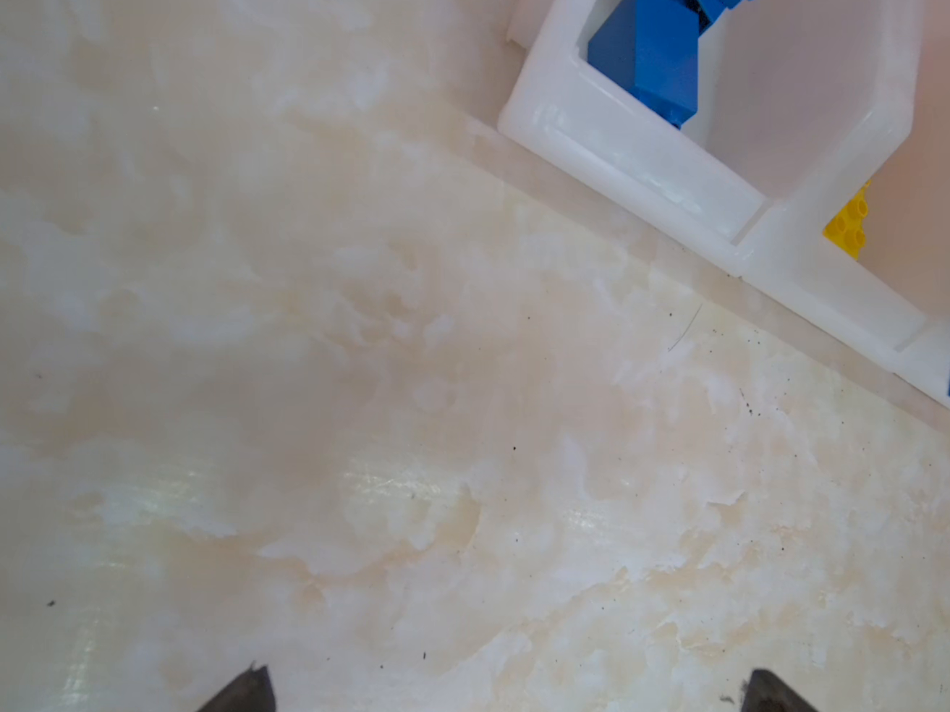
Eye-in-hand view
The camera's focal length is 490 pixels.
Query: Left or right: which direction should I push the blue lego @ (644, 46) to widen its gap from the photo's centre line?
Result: right
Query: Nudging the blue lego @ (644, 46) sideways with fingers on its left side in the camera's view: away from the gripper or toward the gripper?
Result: away from the gripper
